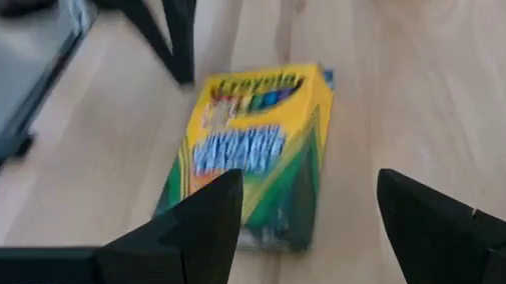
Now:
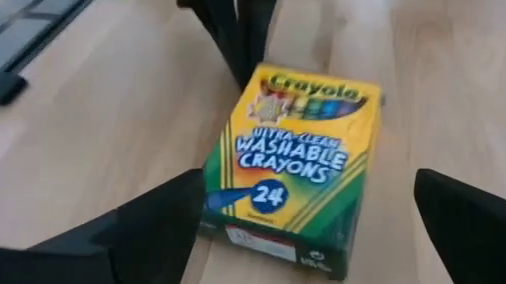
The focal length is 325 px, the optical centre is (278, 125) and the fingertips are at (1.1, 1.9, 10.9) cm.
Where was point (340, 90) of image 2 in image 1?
[279, 78]
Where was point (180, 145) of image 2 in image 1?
[159, 165]
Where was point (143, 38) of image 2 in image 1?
[126, 68]
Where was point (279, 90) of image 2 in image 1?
[226, 94]
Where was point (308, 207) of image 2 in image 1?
[252, 197]
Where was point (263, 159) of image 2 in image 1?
[214, 162]
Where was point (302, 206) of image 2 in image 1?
[247, 198]
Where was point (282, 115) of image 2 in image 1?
[230, 117]
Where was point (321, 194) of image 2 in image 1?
[262, 182]
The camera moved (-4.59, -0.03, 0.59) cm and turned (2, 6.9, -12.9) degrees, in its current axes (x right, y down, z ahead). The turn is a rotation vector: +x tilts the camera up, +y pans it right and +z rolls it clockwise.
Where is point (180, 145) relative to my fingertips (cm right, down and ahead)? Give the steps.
Match in image 1: (159, 165)
Lens distortion: small
Corrected for the turn = (159, 165) rotated by (-2, -6.9, 12.9) degrees = (104, 145)
Shift in x = 104 - 180 = -76 px
Pixels from centre = 104 - 278 = -174 px
Depth = (focal length * move right - pixels from centre * move ahead) / shift = (325 * (-4.59) - (-174) * 0.59) / (-76) = (-1491.75 - (-102.66)) / (-76) = -1389.09 / (-76) = 18.3 cm
Right of the camera = (x - centre x) * depth / focal length = (180 - 278) * 18.3 / 325 = -5.5 cm
Down from the camera = (y - centre y) * depth / focal length = (145 - 125) * 18.3 / 325 = 1.1 cm
Offset = (right, down, depth) - fingertips = (-5.5, 1.1, 18.3) - (1.1, 1.9, 10.9) = (-6.6, -0.8, 7.4) cm
Between the fingers? no
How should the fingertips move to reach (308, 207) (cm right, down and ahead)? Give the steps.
Match in image 1: (252, 197)
Lens distortion: small
Corrected for the turn = (252, 197) rotated by (-2, -6.9, 12.9) degrees = (195, 198)
Shift in x = 195 - 308 = -113 px
Pixels from centre = 195 - 278 = -83 px
Depth = (focal length * move right - pixels from centre * move ahead) / shift = (325 * (-4.59) - (-83) * 0.59) / (-113) = (-1491.75 - (-48.97)) / (-113) = -1442.78 / (-113) = 12.8 cm
Right of the camera = (x - centre x) * depth / focal length = (308 - 278) * 12.8 / 325 = 1.2 cm
Down from the camera = (y - centre y) * depth / focal length = (207 - 125) * 12.8 / 325 = 3.2 cm
Offset = (right, down, depth) - fingertips = (1.2, 3.2, 12.8) - (1.1, 1.9, 10.9) = (0.1, 1.3, 1.9) cm
Between the fingers? no
